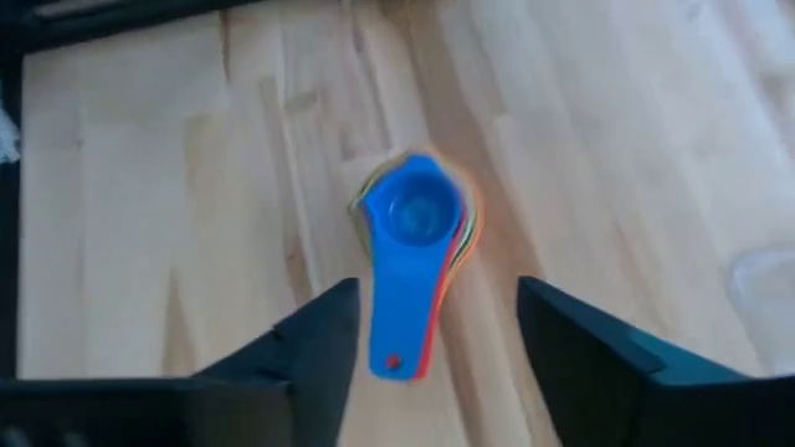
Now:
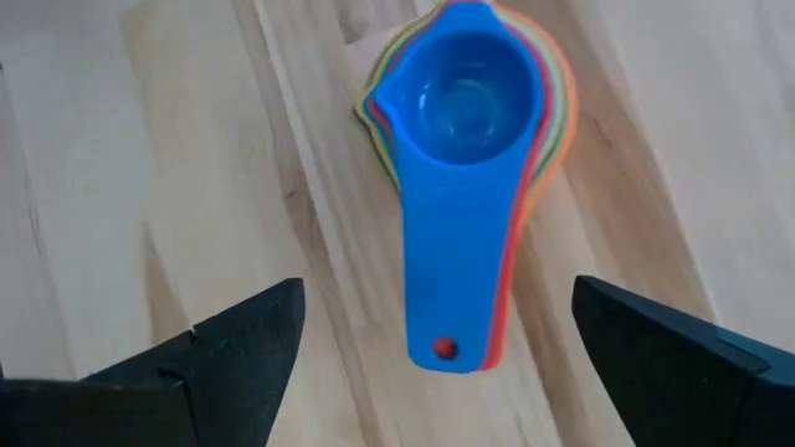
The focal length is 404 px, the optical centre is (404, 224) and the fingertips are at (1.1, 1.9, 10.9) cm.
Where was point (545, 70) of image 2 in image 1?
[464, 195]
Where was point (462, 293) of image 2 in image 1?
[407, 325]
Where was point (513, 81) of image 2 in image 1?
[444, 201]
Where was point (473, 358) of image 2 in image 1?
[411, 369]
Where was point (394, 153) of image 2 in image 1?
[373, 238]
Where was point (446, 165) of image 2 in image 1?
[403, 247]
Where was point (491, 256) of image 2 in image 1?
[426, 303]
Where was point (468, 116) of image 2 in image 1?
[418, 219]
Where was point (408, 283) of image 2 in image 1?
[374, 319]
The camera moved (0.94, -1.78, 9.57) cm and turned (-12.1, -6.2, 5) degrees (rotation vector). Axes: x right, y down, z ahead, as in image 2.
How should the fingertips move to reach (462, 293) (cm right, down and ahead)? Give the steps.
Same point in image 1: (407, 325)
Lens distortion: small
With the camera's turn undone = (407, 325) rotated by (12.1, 6.2, -5) degrees = (455, 236)
Parallax in y = 236 - 293 = -57 px
Pixels from centre = 236 - 224 = 12 px
Depth = (focal length * move down - pixels from centre * move ahead) / parallax = (404 * (-1.78) - 12 * 9.57) / (-57) = (-719.12 - 114.84) / (-57) = -833.96 / (-57) = 14.6 cm
Right of the camera = (x - centre x) * depth / focal length = (462 - 404) * 14.6 / 404 = 2.1 cm
Down from the camera = (y - centre y) * depth / focal length = (293 - 224) * 14.6 / 404 = 2.5 cm
Offset = (right, down, depth) - fingertips = (2.1, 2.5, 14.6) - (1.1, 1.9, 10.9) = (1.0, 0.6, 3.7) cm
Between the fingers? no
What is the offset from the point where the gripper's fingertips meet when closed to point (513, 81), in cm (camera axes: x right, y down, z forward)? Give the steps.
Same point in image 1: (444, 201)
Lens distortion: small
With the camera's turn undone = (444, 201) rotated by (12.1, 6.2, -5) degrees = (485, 106)
Parallax in x = 485 - 513 = -28 px
Pixels from centre = 485 - 404 = 81 px
Depth = (focal length * move right - pixels from centre * move ahead) / parallax = (404 * 0.94 - 81 * 9.57) / (-28) = (379.76 - 775.17) / (-28) = -395.41 / (-28) = 14.1 cm
Right of the camera = (x - centre x) * depth / focal length = (513 - 404) * 14.1 / 404 = 3.8 cm
Down from the camera = (y - centre y) * depth / focal length = (81 - 224) * 14.1 / 404 = -5.0 cm
Offset = (right, down, depth) - fingertips = (3.8, -5.0, 14.1) - (1.1, 1.9, 10.9) = (2.7, -6.9, 3.2) cm
Between the fingers? no
